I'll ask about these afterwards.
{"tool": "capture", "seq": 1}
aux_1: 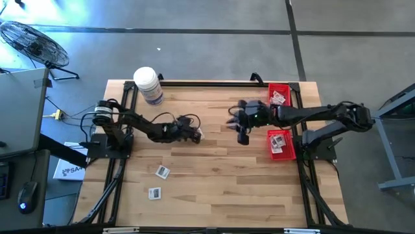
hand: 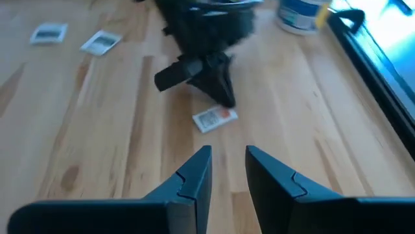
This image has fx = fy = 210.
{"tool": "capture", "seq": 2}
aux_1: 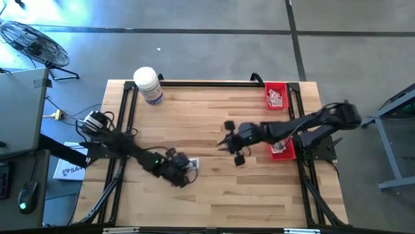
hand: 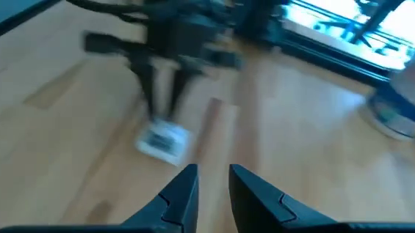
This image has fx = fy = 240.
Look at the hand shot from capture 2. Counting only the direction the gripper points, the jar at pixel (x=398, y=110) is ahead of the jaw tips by 27.9 centimetres.
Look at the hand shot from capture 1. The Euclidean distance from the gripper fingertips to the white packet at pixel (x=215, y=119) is 21.0 centimetres.
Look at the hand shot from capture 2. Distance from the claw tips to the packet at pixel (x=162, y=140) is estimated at 19.2 centimetres.
